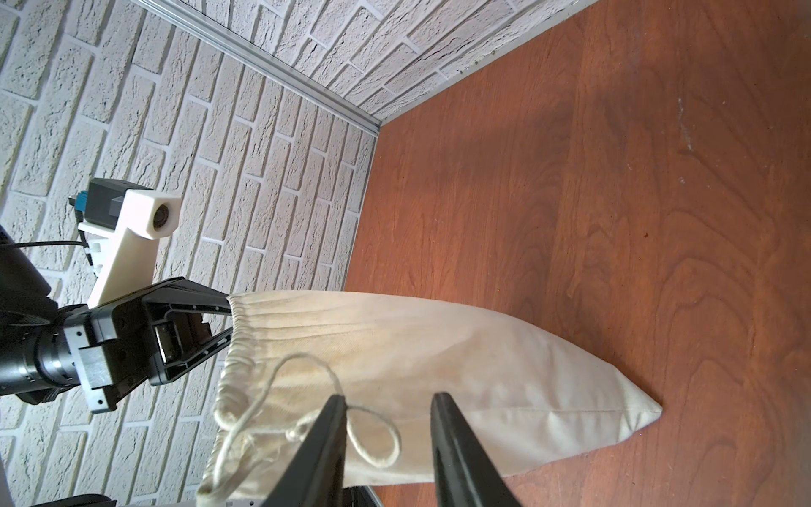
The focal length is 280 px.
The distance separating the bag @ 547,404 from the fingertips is 151 mm.
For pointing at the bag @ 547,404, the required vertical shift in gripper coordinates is down.
